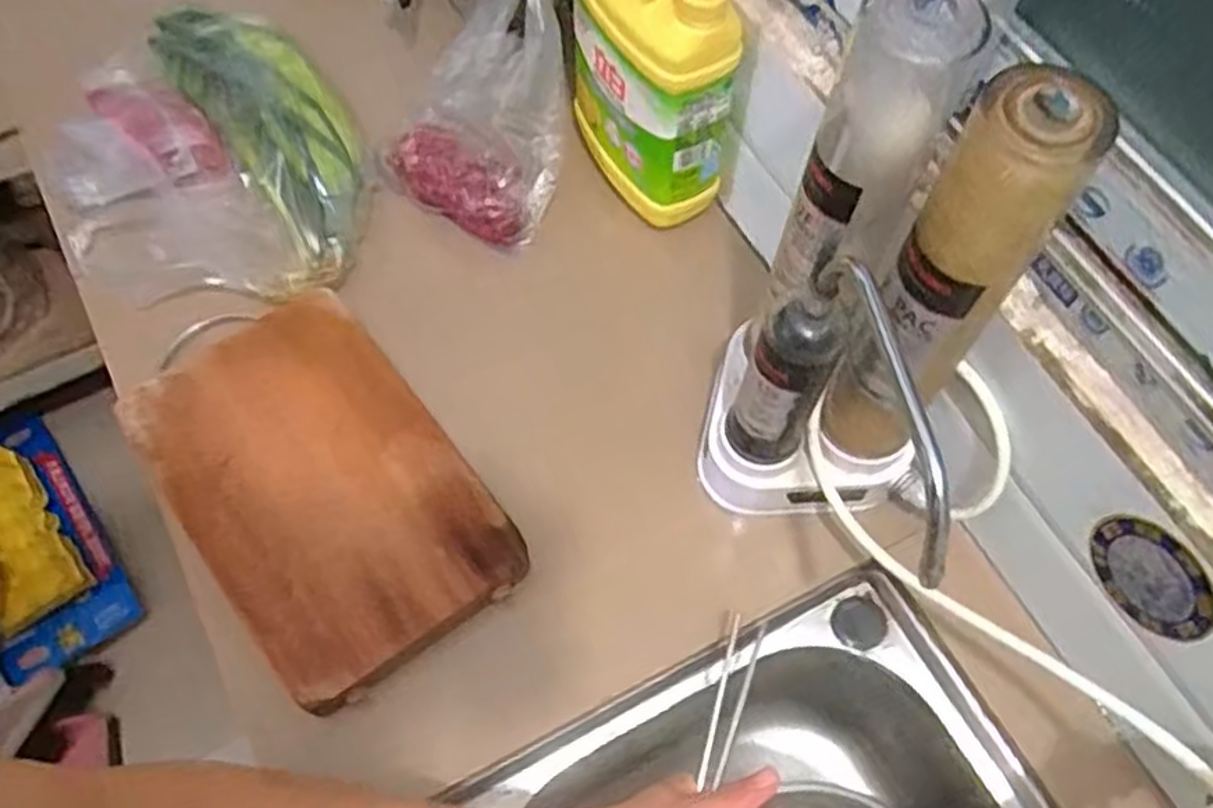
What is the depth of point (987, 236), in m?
0.428
